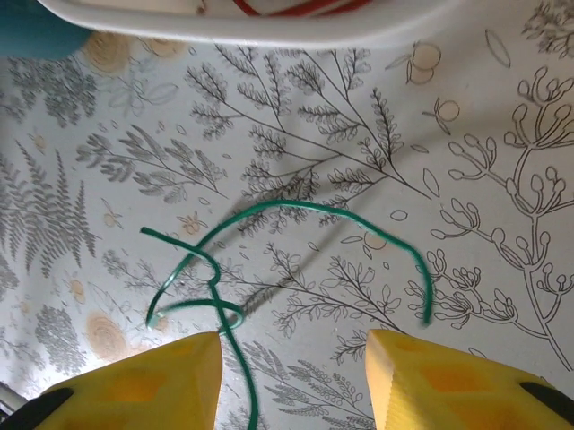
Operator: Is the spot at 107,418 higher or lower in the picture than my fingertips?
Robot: The spot at 107,418 is lower in the picture.
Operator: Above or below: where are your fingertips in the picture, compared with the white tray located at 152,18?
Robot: The fingertips appear below the white tray located at 152,18 in the picture.
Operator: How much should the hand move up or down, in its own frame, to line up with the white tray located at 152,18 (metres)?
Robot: About 0.080 m up.
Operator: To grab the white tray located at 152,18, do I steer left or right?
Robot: Left, as far as I can tell.
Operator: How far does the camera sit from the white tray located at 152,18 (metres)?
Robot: I'd say 0.090 m.
